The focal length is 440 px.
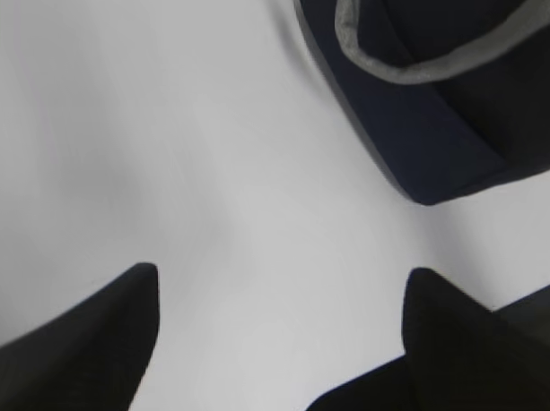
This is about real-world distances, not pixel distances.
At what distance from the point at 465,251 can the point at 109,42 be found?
345 millimetres

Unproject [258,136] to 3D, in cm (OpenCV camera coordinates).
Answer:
(-1.4, -5.9, 37.4)

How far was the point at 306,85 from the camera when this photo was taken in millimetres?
383

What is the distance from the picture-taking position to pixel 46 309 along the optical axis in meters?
0.334

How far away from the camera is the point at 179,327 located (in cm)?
34.4

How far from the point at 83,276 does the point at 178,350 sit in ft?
0.301

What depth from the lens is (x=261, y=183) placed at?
14.56 inches

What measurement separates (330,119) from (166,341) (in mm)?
226

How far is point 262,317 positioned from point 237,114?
0.169 meters

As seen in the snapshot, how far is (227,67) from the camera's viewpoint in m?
0.380

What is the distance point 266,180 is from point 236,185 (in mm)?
26

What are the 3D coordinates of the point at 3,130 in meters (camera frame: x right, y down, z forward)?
(-0.215, -0.060, 0.352)

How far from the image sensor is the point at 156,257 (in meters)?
0.350

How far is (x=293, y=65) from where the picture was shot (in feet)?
1.261

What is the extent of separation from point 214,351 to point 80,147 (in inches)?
7.64

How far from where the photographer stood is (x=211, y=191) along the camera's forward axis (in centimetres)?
36.4

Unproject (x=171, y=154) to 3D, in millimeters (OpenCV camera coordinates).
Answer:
(-85, -42, 365)

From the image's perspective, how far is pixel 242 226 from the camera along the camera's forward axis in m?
0.362
